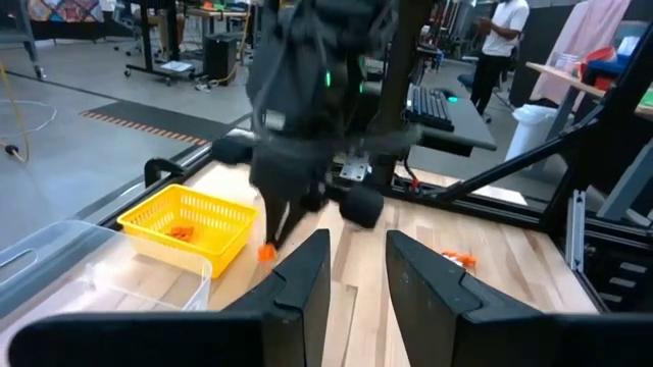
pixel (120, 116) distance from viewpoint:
304 centimetres
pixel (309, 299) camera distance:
6 centimetres
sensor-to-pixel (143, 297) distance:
39 centimetres
